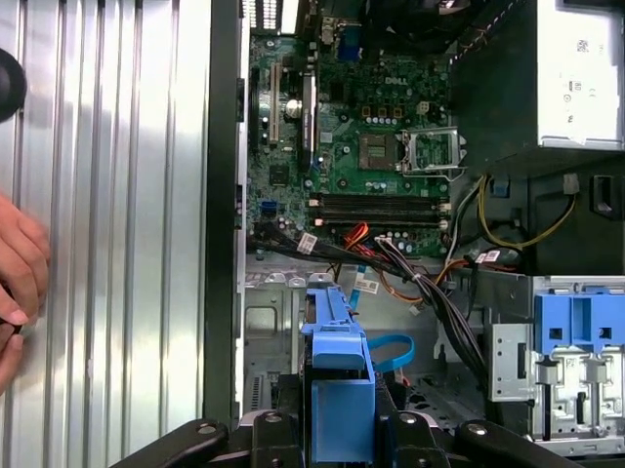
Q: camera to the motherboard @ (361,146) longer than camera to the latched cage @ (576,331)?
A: yes
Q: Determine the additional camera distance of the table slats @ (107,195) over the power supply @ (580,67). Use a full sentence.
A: The front-to-back separation from the power supply @ (580,67) back to the table slats @ (107,195) is 104 millimeters.
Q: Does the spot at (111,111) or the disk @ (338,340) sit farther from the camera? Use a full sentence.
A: In terms of distance to the camera, between the spot at (111,111) and the disk @ (338,340) the larger belongs to the spot at (111,111).
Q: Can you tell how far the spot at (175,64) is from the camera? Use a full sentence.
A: The depth of the spot at (175,64) is 434 millimeters.
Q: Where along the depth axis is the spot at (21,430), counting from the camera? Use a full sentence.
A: The distance from the camera to the spot at (21,430) is 409 millimeters.
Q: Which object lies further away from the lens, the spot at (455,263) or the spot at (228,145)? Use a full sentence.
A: Of the spot at (455,263) and the spot at (228,145), the more remote from the camera is the spot at (455,263).
